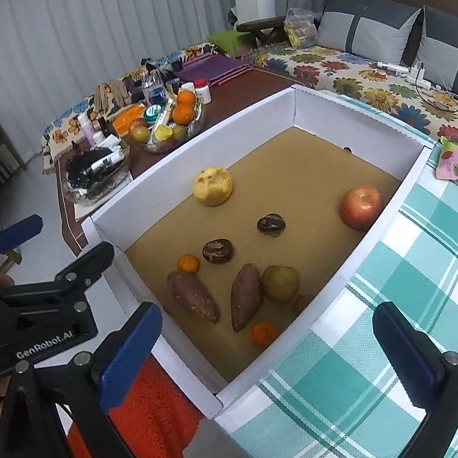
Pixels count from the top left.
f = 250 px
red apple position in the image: (361, 207)
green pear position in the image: (280, 283)
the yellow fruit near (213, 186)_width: 6.6 centimetres.
